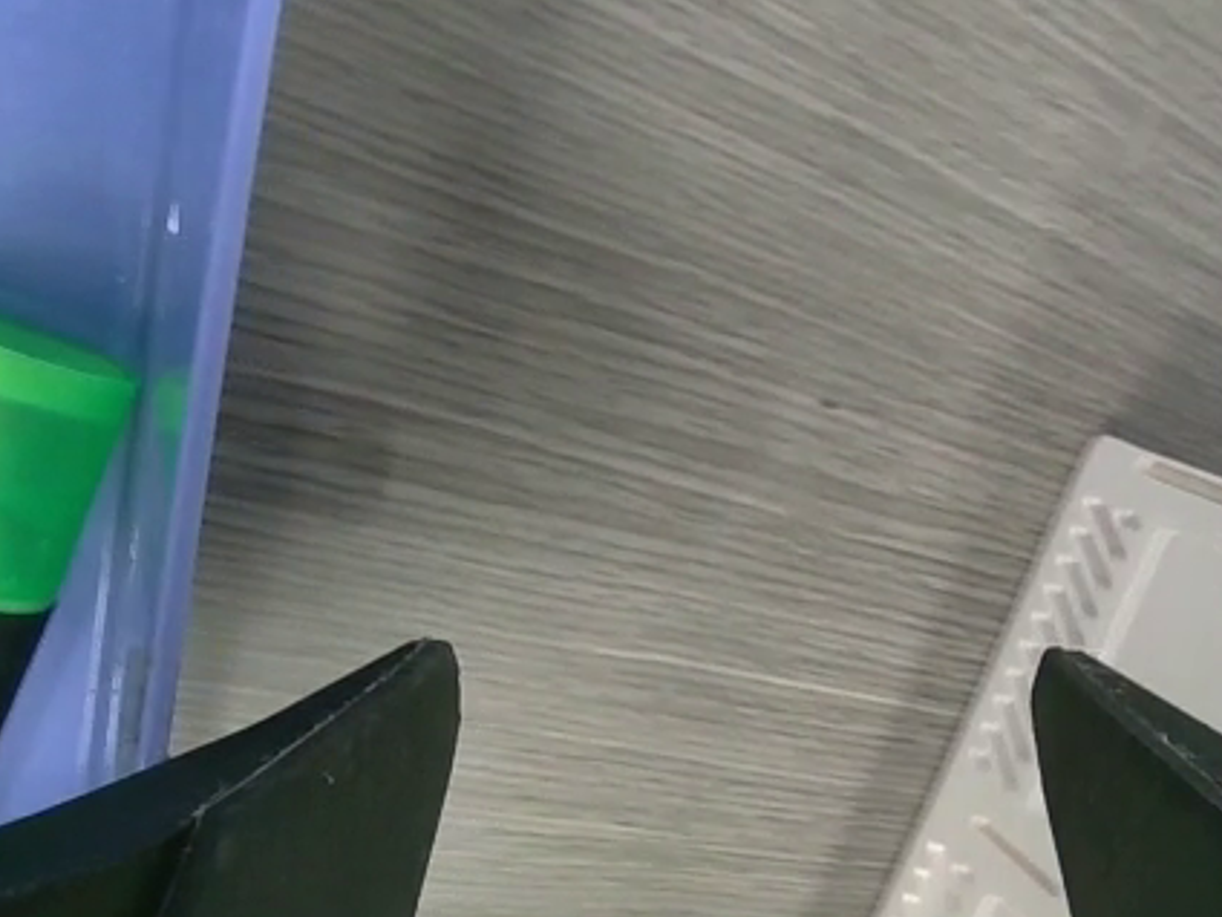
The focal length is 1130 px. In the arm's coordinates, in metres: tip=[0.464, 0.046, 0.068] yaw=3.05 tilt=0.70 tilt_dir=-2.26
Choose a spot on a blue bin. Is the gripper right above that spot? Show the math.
Blue bin: at (56, 12)
Going straight down, the gripper lands at: (612, 558)
Error right in the image ≈ -0.070 m
Error up in the image ≈ 0.081 m
Image right, in the arm's axes = (cos(yaw), sin(yaw)) = (cos(3.05), sin(3.05)) = (-0.996, 0.091)
Image up, in the arm's axes = (-sin(yaw), cos(yaw)) = (-0.091, -0.996)
Move = error right * image right + error up * image up = -0.070 * (-0.996, 0.091) + 0.081 * (-0.091, -0.996) = (0.062, -0.087) m
Target = tip + move = (0.464, 0.046) + (0.062, -0.087) = (0.526, -0.041) m
Length of the move = sqrt(0.062^2 + (-0.087)^2) = 0.107 m
Lined up (within 0.02 m)? 0.107 >= 0.02, so no
